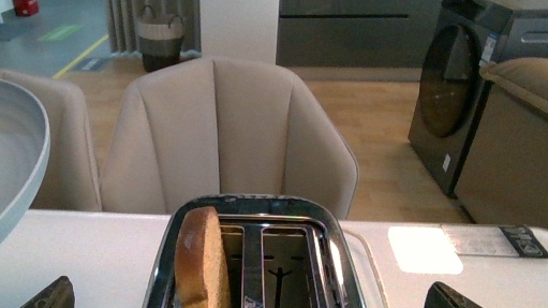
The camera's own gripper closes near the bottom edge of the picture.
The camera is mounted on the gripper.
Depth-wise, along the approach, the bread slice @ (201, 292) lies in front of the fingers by 12.6 centimetres.
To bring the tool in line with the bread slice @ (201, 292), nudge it left.
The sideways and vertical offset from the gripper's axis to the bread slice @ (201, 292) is 1.6 centimetres to the left and 11.4 centimetres down.
